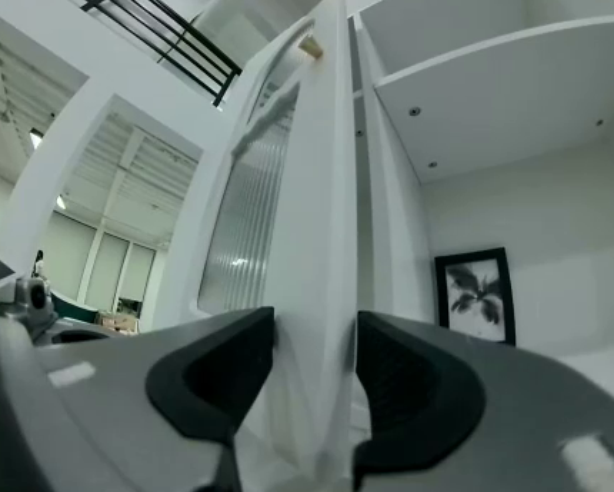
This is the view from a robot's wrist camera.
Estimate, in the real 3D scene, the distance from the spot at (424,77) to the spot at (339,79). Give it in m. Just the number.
0.136
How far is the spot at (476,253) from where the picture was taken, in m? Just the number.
0.285
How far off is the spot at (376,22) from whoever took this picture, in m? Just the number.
0.296
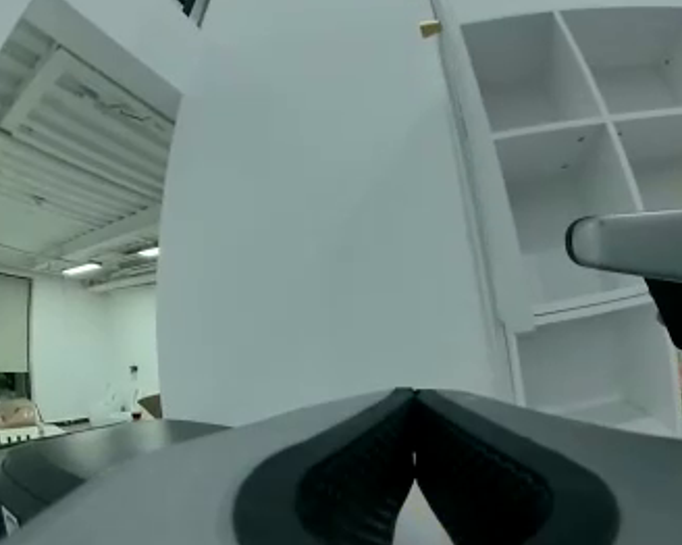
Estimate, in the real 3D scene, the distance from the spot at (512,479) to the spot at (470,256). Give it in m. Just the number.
0.693
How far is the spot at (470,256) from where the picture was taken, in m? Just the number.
0.695
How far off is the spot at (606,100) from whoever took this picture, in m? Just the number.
0.578
